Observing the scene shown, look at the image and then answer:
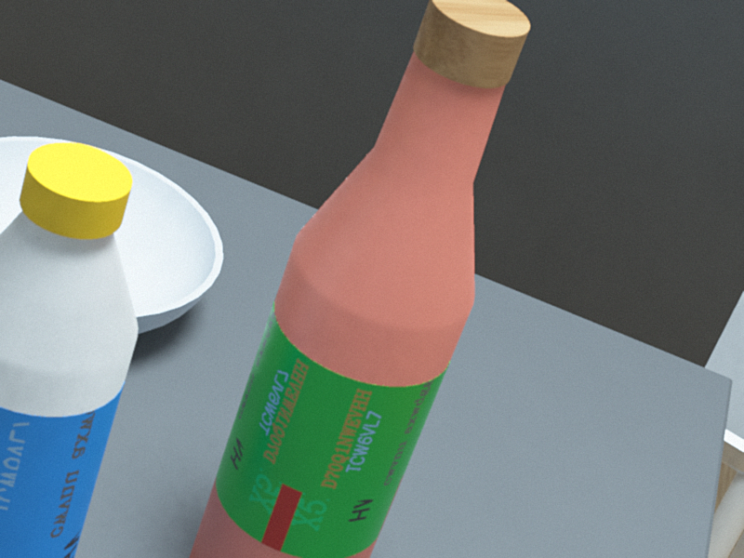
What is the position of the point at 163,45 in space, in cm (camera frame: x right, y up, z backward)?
(-12.1, 13.6, -101.0)

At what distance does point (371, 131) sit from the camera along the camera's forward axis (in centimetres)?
100.3

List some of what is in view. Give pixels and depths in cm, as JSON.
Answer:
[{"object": "bottle", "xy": [367, 312], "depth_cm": 52.5}]

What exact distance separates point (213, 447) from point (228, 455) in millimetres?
91

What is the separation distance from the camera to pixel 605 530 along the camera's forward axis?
706 mm

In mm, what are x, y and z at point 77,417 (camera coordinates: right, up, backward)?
(-86, -40, -510)

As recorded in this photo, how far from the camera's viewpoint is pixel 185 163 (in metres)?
0.84

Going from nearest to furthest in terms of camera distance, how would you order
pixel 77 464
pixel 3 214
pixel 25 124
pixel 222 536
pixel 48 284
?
pixel 48 284, pixel 77 464, pixel 222 536, pixel 3 214, pixel 25 124

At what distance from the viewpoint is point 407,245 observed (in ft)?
1.71

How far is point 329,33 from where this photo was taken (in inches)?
38.60

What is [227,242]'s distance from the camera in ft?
2.62

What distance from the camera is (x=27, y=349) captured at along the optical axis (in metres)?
0.49

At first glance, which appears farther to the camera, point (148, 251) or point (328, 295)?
point (148, 251)

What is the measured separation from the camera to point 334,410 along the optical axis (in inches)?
21.42

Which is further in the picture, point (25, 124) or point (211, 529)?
point (25, 124)

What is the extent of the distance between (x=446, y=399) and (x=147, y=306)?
0.13m

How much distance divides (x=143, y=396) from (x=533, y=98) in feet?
1.20

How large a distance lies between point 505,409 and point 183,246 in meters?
0.16
